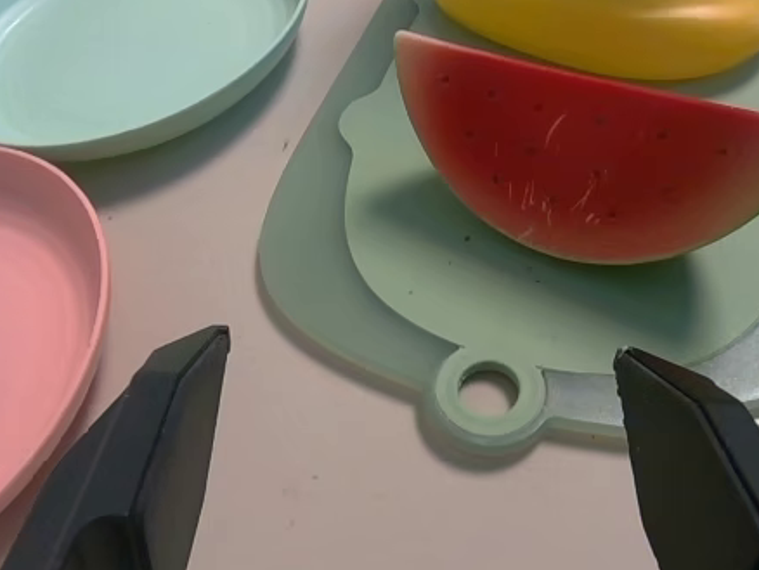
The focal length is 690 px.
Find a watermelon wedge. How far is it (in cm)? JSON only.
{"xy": [586, 167], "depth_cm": 18.9}
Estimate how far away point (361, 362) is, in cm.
22.0
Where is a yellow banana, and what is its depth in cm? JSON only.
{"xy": [548, 14], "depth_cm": 27.1}
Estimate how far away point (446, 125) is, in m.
0.21
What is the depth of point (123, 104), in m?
0.31
